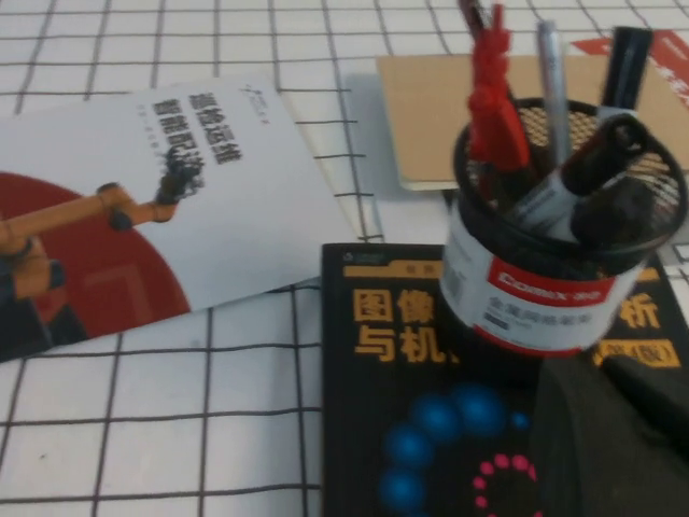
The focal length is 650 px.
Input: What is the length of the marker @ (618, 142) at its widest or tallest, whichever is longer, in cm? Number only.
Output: 5.7
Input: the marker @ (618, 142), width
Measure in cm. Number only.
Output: 1.4
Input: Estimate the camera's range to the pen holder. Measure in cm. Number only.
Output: 26.2
